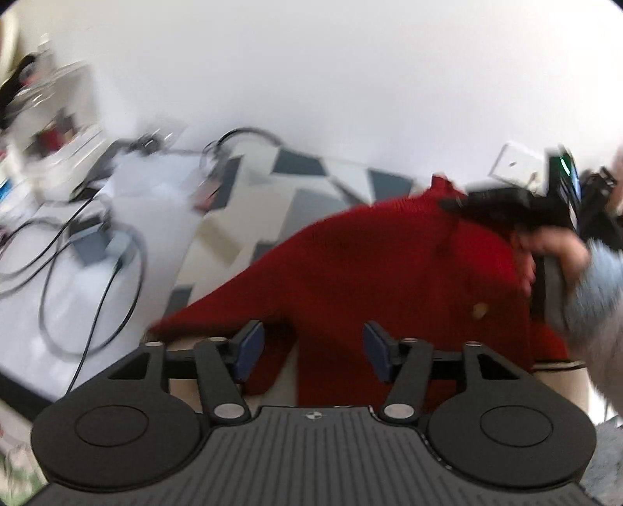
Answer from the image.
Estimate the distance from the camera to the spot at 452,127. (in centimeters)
51.8 centimetres
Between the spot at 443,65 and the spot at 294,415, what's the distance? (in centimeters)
59.1 centimetres
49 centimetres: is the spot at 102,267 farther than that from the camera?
no
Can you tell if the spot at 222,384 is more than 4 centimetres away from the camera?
yes
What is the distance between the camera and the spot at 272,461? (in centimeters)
4.5 centimetres
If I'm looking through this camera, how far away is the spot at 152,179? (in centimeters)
47.3 centimetres
